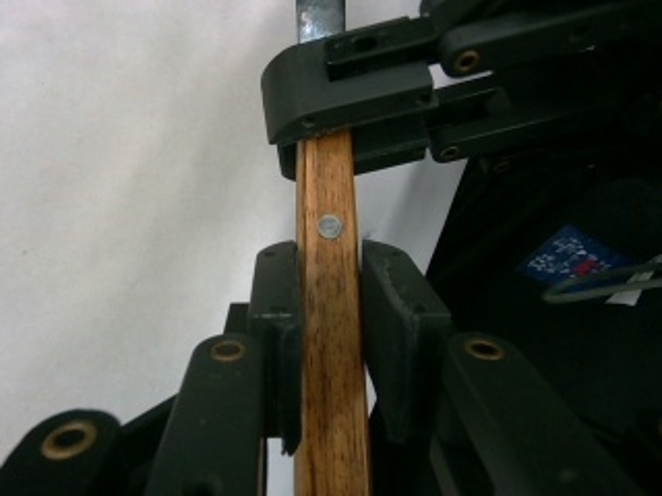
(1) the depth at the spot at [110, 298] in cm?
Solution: 16.0 cm
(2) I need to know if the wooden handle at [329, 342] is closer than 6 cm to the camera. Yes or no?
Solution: No
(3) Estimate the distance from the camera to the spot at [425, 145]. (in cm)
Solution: 12.5 cm
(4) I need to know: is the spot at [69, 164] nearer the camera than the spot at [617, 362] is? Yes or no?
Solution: Yes
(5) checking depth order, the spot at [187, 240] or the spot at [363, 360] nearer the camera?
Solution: The spot at [363, 360]
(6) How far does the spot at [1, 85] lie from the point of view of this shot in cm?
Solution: 16.7 cm
